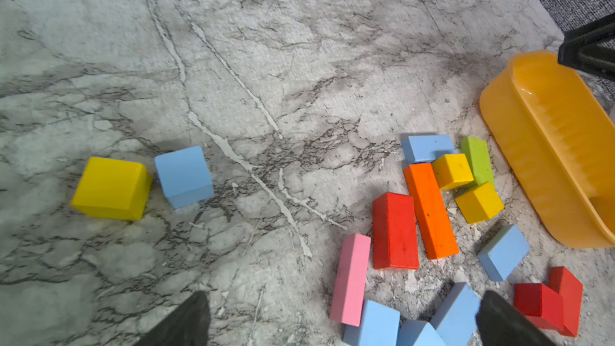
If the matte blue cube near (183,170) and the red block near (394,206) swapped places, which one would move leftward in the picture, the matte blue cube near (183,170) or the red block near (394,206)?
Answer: the red block
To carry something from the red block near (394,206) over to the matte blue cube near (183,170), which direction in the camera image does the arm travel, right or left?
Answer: left
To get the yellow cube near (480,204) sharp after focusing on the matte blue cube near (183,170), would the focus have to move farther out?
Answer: yes
